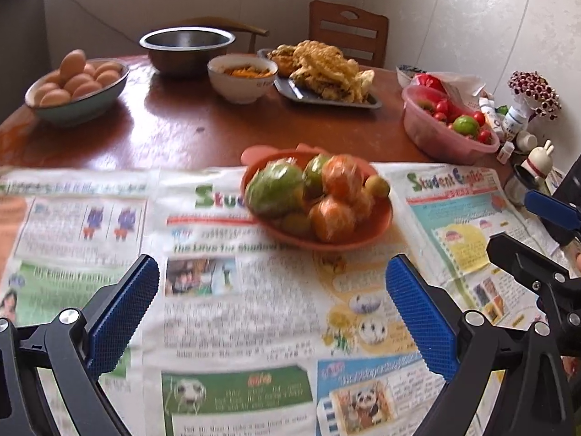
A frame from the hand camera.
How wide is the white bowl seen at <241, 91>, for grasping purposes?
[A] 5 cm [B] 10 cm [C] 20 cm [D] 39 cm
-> B
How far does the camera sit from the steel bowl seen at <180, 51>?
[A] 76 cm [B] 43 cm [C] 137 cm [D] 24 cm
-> B
